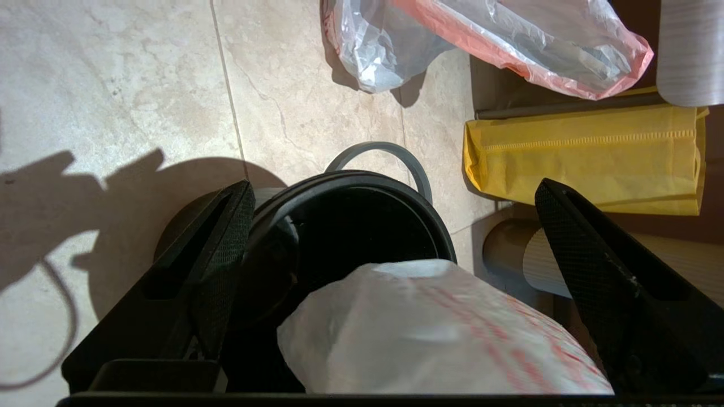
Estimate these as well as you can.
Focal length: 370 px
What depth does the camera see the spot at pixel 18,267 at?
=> 372 mm.
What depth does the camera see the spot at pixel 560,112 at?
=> 656 mm.
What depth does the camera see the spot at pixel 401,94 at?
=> 657 mm.
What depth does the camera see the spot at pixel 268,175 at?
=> 523 mm.
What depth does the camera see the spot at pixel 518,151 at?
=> 693 mm.
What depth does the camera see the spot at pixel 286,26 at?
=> 510 mm.
